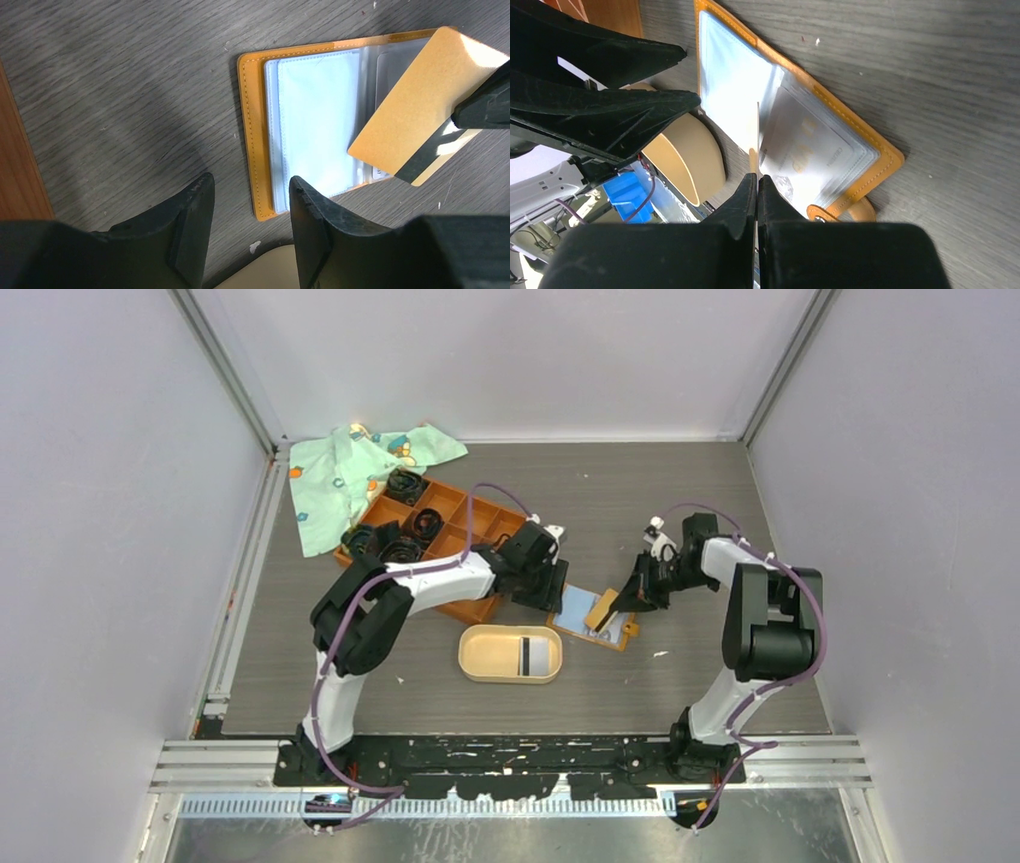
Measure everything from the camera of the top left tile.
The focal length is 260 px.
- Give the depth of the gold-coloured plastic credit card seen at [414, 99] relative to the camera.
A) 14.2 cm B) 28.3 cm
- A
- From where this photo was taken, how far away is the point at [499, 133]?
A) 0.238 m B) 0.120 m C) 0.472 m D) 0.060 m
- A
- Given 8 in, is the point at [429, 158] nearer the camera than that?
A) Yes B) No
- A
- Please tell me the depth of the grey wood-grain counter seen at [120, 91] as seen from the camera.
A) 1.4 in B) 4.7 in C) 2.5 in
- B
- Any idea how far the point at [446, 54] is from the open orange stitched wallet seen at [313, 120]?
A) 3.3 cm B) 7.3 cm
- B
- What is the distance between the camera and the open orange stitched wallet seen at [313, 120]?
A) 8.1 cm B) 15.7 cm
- B
